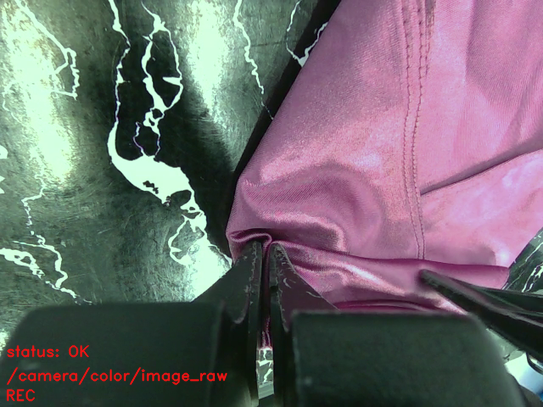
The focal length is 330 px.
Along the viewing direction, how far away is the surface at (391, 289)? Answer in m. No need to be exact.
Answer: 0.18 metres
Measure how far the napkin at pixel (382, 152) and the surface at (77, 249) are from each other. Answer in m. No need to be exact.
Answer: 0.13 metres
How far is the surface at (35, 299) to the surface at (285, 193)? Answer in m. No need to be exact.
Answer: 0.11 metres
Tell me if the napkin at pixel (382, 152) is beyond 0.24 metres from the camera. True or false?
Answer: false
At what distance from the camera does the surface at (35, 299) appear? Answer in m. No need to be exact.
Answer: 0.13 metres
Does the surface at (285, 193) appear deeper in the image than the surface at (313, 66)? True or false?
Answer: true
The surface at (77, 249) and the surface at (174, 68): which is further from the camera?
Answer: the surface at (77, 249)
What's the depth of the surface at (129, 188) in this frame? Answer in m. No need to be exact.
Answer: 0.12 metres
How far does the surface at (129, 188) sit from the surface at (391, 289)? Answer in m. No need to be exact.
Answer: 0.14 metres
